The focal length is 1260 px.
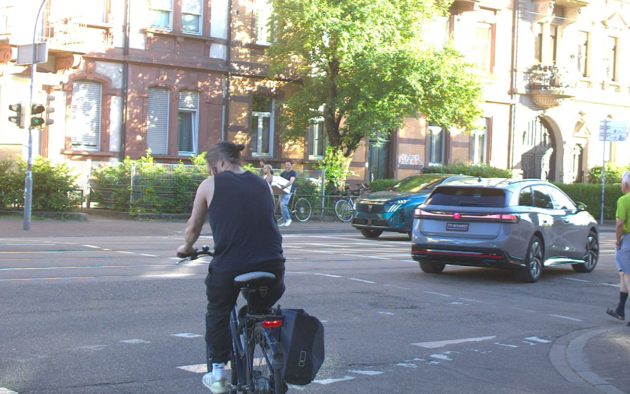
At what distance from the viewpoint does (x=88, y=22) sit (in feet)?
118

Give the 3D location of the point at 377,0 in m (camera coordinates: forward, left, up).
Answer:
(36.66, -1.81, 5.68)

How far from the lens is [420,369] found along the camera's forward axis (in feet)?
34.9

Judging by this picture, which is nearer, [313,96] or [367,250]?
[367,250]

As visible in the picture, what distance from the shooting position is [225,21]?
130ft

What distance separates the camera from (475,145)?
48507mm

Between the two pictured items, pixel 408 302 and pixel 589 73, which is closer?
pixel 408 302

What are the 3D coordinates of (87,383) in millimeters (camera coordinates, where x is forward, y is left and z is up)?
(8897, 1613, -1310)

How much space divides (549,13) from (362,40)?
16707 millimetres

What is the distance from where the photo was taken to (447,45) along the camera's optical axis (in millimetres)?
40586

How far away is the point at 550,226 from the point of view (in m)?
19.2

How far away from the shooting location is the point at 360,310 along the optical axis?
14474 mm

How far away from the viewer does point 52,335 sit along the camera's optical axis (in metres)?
11.1

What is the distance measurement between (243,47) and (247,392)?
3346 cm

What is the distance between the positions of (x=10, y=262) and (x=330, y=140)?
85.4 feet

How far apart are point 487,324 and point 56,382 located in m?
6.39

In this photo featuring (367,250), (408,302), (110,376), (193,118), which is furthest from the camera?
(193,118)

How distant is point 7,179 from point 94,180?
522 centimetres

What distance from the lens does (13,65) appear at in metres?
34.7

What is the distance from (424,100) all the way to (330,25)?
4240mm

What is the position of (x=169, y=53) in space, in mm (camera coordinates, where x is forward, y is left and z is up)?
(38155, 4430, 4319)

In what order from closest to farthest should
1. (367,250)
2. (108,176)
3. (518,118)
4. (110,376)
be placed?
(110,376) < (367,250) < (108,176) < (518,118)

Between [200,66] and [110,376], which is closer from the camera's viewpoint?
[110,376]
